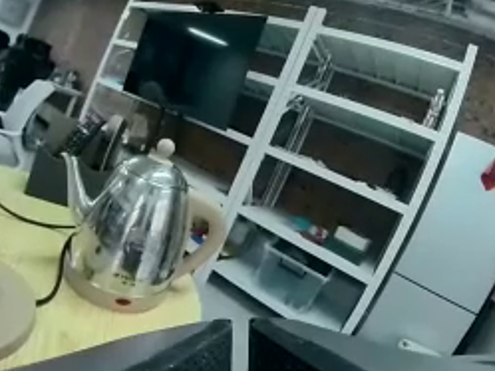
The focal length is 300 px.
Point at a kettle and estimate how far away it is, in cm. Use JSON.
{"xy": [128, 247], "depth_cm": 35.0}
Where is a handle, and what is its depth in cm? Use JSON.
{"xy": [199, 207], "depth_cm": 42.6}
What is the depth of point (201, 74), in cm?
188.1
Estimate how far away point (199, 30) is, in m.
1.928
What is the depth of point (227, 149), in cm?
273.8
